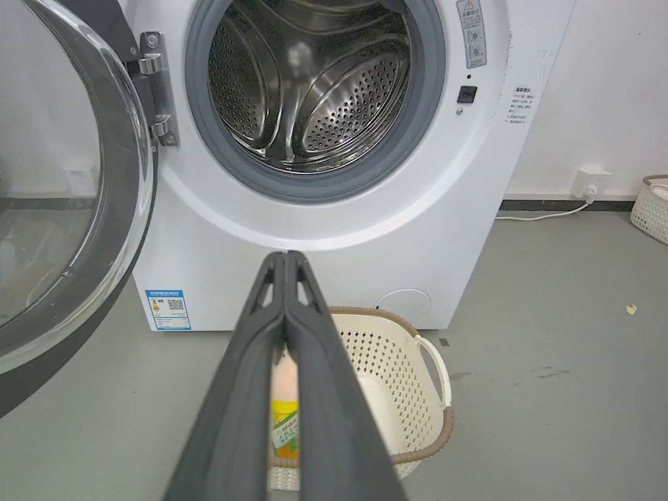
the spot at pixel [137, 323] camera depth - 68.8 cm
the spot at pixel [244, 257] range from camera - 55.8 cm
the spot at pixel [320, 42] camera depth - 72.2 cm
the spot at pixel [416, 474] distance to camera - 52.8 cm
the spot at pixel [460, 74] distance from viewpoint - 45.5 cm
the spot at pixel [177, 216] depth value - 49.8 cm
the spot at pixel [432, 146] camera depth - 50.8 cm
